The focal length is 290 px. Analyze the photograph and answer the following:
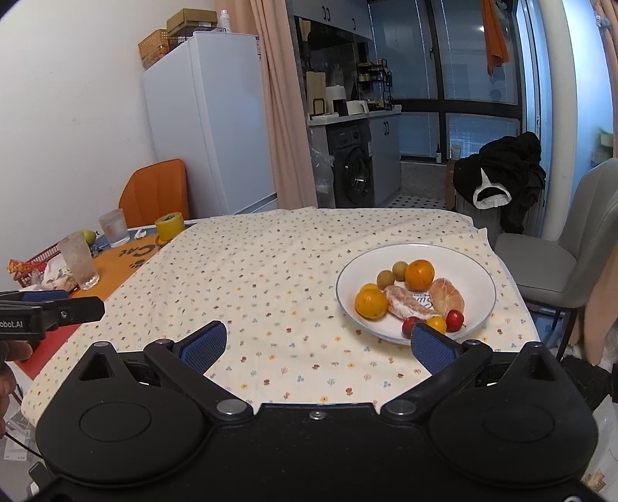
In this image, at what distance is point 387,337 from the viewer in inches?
11.02

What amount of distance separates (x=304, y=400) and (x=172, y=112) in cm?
136.4

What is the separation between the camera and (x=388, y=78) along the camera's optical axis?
2433 mm

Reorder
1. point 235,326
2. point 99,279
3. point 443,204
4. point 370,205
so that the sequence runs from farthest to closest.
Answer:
point 443,204
point 370,205
point 99,279
point 235,326

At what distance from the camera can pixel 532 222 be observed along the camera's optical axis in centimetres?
108.3

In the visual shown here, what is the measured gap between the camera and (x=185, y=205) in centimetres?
118.5

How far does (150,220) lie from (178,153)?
36.2 cm

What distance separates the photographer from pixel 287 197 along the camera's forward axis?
4.864 feet

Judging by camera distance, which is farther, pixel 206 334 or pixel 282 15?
pixel 282 15

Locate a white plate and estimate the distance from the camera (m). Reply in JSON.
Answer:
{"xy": [475, 278], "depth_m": 0.352}

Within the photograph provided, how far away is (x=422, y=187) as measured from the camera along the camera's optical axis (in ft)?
9.053

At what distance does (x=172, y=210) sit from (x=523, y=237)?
5.217 ft

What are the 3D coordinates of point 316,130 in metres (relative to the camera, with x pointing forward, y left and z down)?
(1.684, 0.006, -0.776)

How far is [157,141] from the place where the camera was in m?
1.284

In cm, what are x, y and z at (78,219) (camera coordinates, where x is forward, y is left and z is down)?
(105.2, 117.9, -17.5)

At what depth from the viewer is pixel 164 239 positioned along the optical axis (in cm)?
69.8

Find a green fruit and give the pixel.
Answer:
[89,236]

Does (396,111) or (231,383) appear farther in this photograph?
(396,111)

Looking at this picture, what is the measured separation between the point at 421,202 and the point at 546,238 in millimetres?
1696

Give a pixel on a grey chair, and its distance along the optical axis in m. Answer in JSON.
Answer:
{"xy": [560, 251], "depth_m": 0.909}
